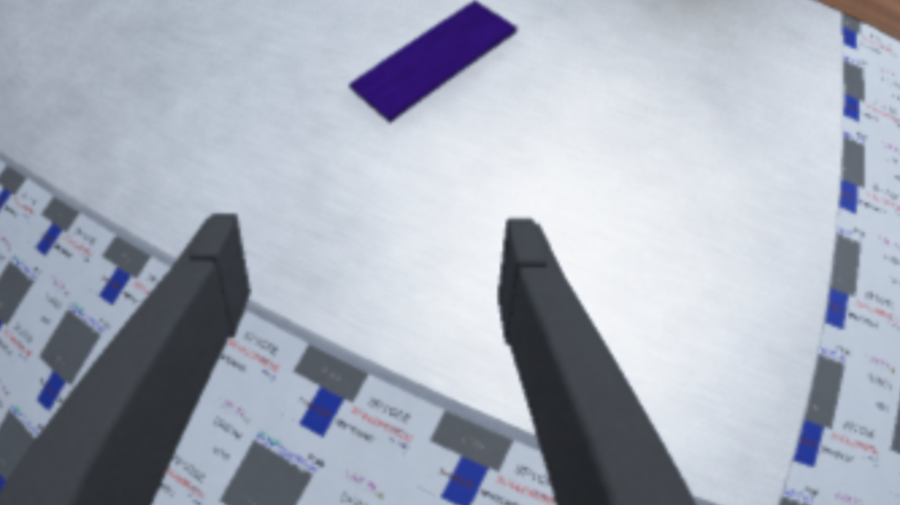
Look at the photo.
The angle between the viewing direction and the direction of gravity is 26°.
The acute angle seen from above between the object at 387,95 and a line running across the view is 42°.
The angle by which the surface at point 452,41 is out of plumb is 90°.
